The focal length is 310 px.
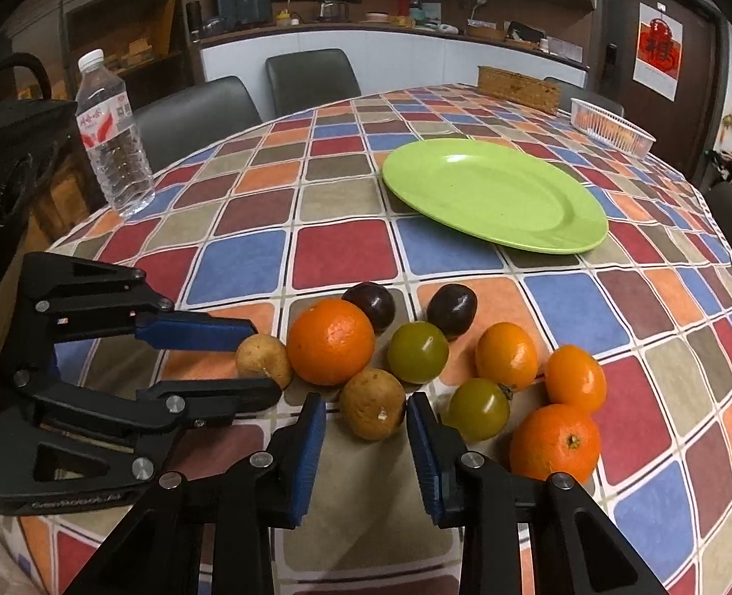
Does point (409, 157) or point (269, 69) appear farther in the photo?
point (269, 69)

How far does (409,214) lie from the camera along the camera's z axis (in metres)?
0.250

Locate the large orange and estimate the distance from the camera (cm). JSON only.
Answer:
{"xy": [332, 342], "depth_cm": 12.4}

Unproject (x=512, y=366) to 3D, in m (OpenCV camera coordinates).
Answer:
(0.065, 0.029, 0.124)

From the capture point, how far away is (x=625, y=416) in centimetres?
12.1

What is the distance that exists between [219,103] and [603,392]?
1.001m

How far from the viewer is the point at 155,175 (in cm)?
38.2

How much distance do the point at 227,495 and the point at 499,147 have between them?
0.404 metres

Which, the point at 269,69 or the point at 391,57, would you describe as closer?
the point at 269,69

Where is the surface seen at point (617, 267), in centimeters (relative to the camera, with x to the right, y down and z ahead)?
(21.9, -3.0, 20.7)

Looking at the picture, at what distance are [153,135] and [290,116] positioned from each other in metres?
0.445

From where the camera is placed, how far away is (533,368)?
124mm

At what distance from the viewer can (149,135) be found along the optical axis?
0.612 m

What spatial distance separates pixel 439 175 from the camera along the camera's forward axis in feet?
0.956

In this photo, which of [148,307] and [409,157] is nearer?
[148,307]

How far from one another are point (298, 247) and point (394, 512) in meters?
0.181

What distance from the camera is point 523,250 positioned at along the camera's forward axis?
21.8 cm

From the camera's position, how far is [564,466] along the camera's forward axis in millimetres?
86
